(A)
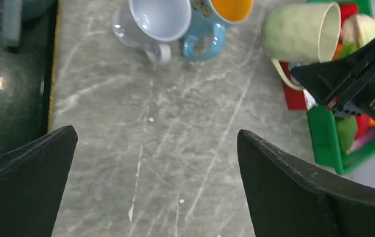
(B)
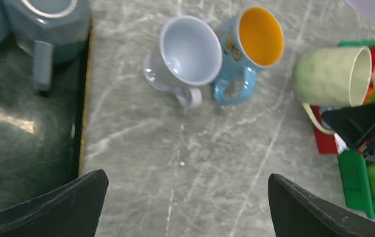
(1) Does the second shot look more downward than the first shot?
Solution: No.
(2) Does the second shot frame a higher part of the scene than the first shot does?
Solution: Yes.
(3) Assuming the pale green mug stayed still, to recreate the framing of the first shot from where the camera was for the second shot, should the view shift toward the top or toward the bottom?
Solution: Toward the bottom.
